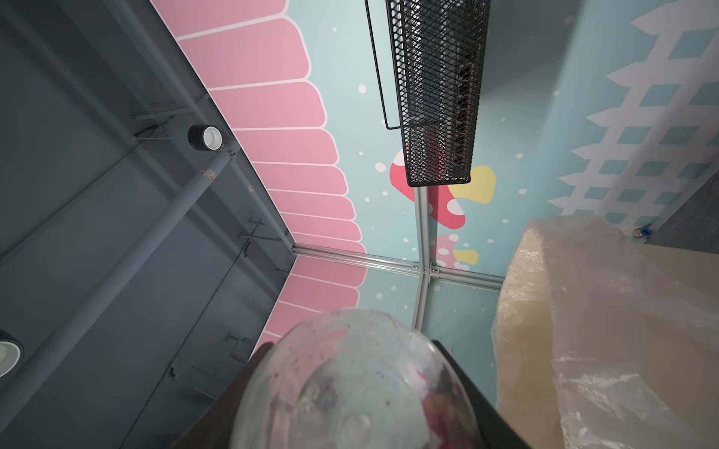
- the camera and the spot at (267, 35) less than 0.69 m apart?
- Yes.
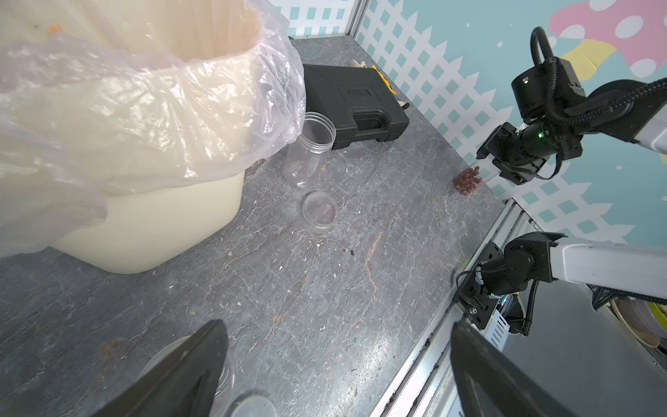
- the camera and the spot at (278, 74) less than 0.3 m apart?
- Yes.
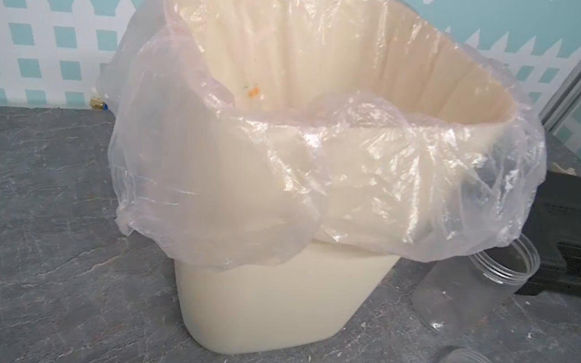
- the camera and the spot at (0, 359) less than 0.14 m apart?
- No.
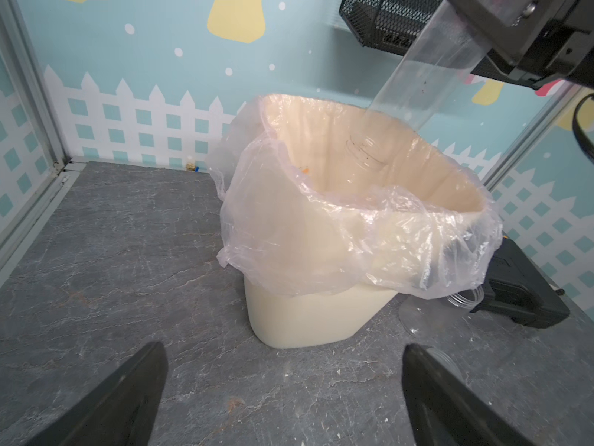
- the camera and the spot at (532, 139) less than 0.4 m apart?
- No.
